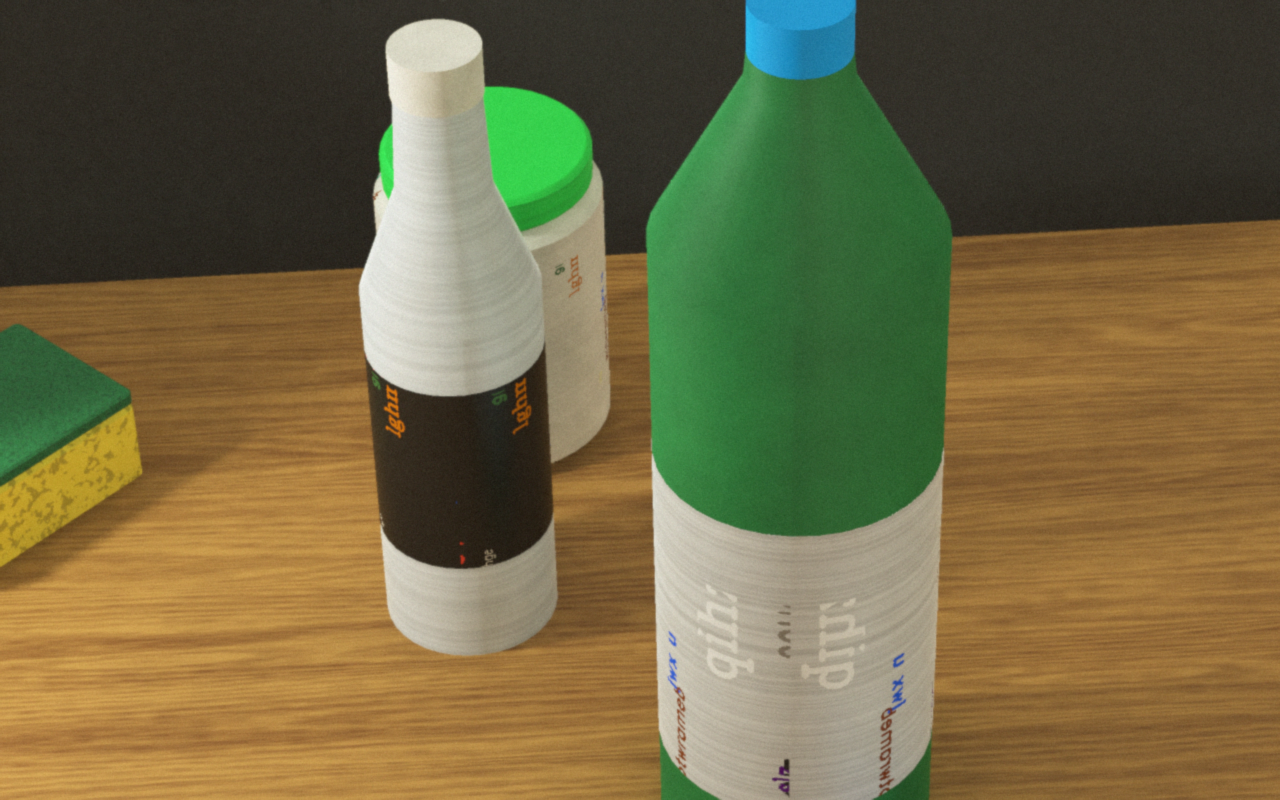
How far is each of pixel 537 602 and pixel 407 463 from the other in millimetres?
81

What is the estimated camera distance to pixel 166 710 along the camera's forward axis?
47.09 inches

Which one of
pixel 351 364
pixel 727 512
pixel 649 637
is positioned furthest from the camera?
pixel 351 364

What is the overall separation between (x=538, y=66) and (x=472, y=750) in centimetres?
33.6

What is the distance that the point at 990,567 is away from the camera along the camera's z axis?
1244 millimetres

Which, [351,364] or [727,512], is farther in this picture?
[351,364]

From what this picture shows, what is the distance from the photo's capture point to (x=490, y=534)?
118.1 centimetres

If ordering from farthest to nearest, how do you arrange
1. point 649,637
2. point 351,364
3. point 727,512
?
point 351,364, point 649,637, point 727,512

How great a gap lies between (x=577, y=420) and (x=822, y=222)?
0.326 m

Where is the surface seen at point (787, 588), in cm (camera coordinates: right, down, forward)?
(4.4, 5.6, 103.6)

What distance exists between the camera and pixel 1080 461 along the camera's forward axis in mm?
1288

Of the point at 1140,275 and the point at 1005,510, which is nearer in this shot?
the point at 1005,510

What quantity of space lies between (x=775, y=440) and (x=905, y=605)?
8.6 cm

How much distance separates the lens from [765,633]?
104.9 cm

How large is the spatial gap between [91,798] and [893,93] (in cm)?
46.0

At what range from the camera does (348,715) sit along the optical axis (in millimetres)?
1192

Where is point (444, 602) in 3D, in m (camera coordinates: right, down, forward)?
(-0.067, 0.069, 1.200)

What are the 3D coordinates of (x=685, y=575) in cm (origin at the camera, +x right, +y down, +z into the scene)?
(1.4, 5.3, 105.5)

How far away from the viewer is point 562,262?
123.4 cm

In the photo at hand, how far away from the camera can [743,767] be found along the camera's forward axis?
108.7 cm

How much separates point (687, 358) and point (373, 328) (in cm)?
17.3

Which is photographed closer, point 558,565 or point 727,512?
point 727,512

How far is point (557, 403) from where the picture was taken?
4.167 ft
